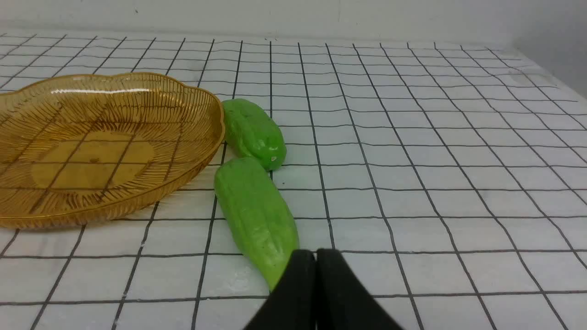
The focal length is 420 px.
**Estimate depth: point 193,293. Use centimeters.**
roughly 27.9cm

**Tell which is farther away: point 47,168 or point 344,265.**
point 47,168

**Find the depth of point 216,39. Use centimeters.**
roughly 71.4cm

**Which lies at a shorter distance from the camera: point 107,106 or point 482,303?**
point 482,303

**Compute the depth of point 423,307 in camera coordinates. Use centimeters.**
roughly 27.9cm

